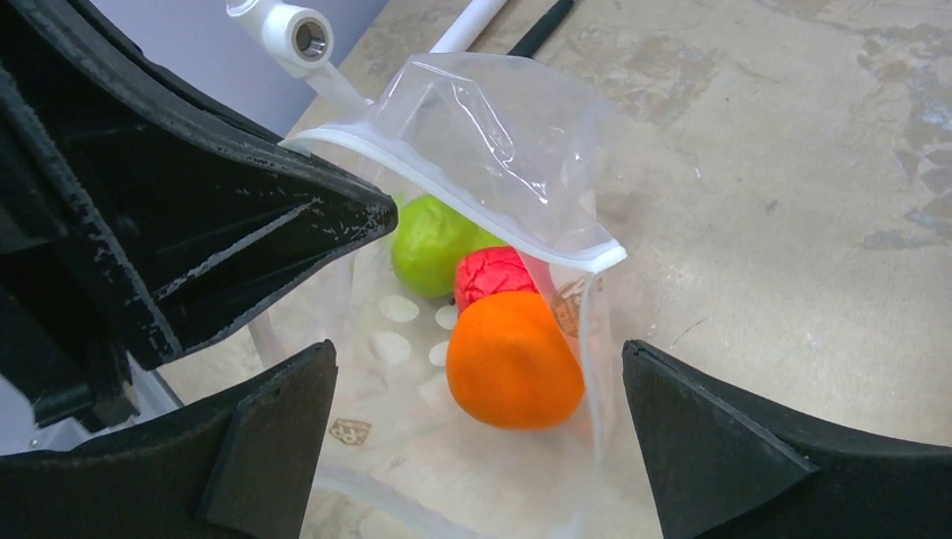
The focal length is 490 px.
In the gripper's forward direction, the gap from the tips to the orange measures 44 millimeters.
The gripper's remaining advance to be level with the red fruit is 105 millimeters.
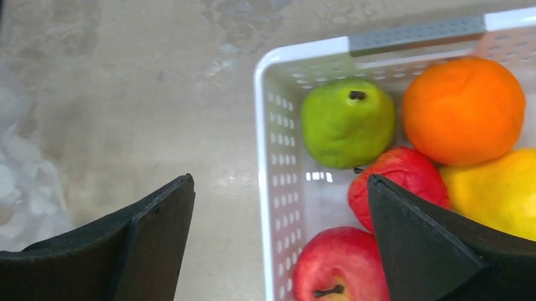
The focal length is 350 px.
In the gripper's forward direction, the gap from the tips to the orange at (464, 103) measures 70 millimeters.
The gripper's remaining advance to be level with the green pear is 71 millimeters.
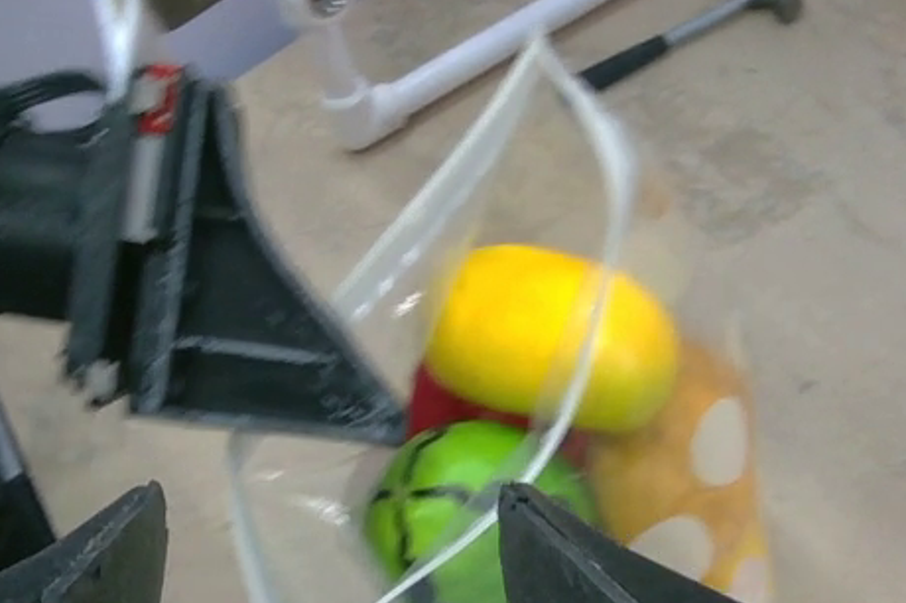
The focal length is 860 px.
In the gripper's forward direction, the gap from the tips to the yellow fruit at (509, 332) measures 118 millimeters.
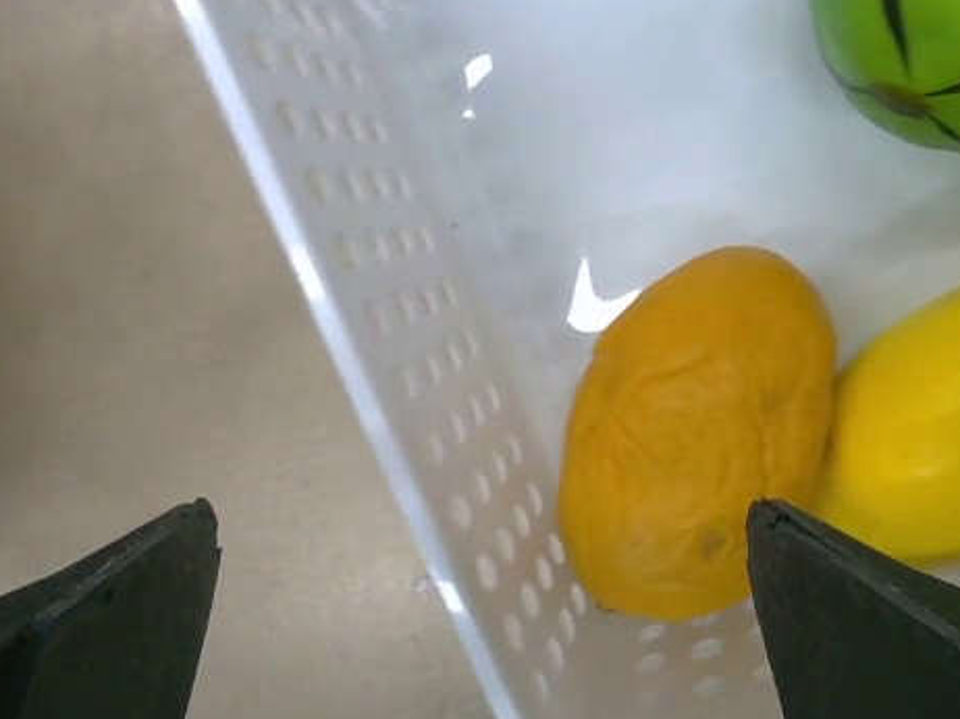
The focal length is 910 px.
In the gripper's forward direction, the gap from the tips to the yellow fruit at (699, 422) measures 37 millimeters.
